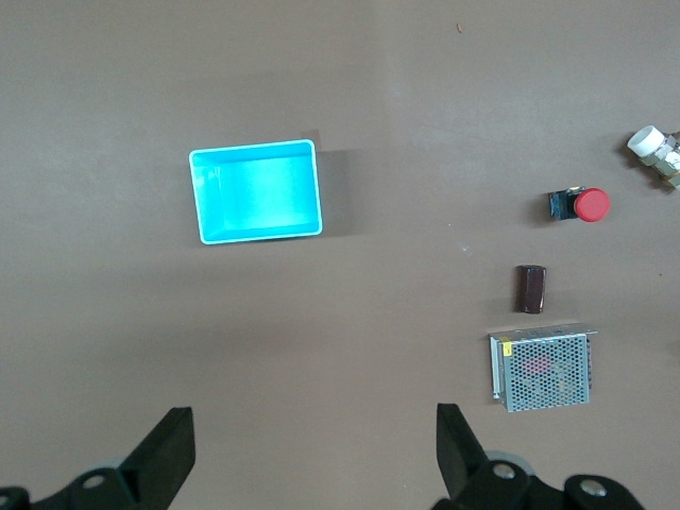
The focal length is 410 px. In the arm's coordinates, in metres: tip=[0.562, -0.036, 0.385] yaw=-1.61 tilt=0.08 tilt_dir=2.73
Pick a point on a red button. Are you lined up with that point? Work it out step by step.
Red button: pixel (591, 206)
Going straight down, the gripper lands at: (344, 258)
Offset right in the picture ≈ 0.284 m
Offset up in the picture ≈ 0.066 m
Picture right, in the arm's axes = (cos(yaw), sin(yaw)) = (cos(-1.61), sin(-1.61)) = (-0.039, -0.999)
Picture up, in the arm's axes = (-sin(yaw), cos(yaw)) = (0.999, -0.039)
Move = offset right · picture right + offset up · picture up = 0.284 · (-0.039, -0.999) + 0.066 · (0.999, -0.039) = (0.055, -0.286) m
Goal = tip + move = (0.562, -0.036) + (0.055, -0.286) = (0.617, -0.322) m
Length of the move = √(0.055² + (-0.286)²) = 0.291 m
Lined up (within 0.02 m)? 0.291 ≥ 0.02, so no
